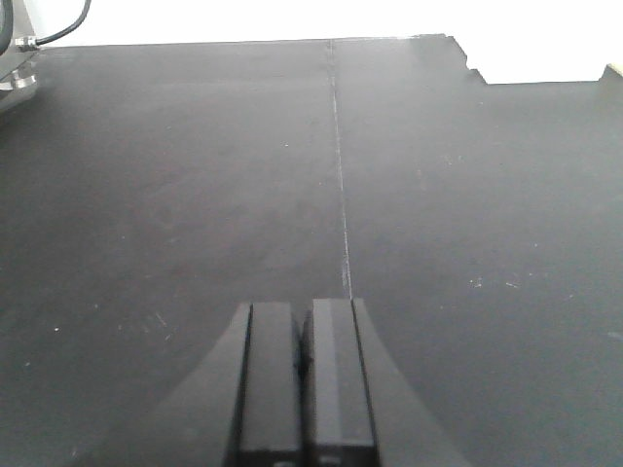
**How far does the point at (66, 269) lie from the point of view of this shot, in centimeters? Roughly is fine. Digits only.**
34

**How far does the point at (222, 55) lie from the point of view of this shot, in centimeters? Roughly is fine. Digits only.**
70

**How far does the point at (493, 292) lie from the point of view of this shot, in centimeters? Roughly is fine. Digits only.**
30

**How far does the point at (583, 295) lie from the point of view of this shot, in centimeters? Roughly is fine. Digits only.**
30

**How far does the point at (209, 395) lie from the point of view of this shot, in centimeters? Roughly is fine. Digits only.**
8

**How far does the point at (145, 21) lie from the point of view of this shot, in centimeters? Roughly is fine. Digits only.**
73

